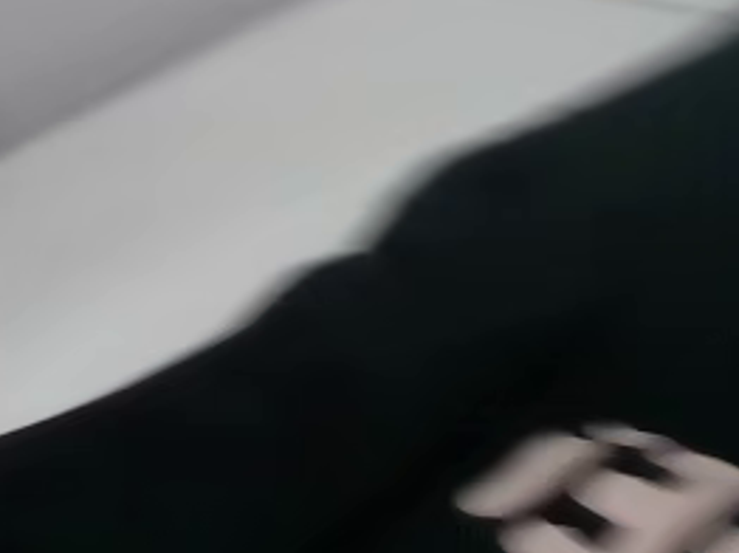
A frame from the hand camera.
How far from the camera would you say the surface at 531,40 is, in mm?
717 millimeters
The surface at 517,97 to the surface at 731,461, how far, in mm?
276 millimeters
How far do you reckon the surface at 480,244 is from the surface at 258,207, in mm?
128 millimeters
Tell me how far into the scene the surface at 258,207 sits, measured from the camera. Use mm.
654 millimeters
Which is nearer to the camera, would you say: the surface at 557,63 or the surface at 731,461?
The surface at 731,461
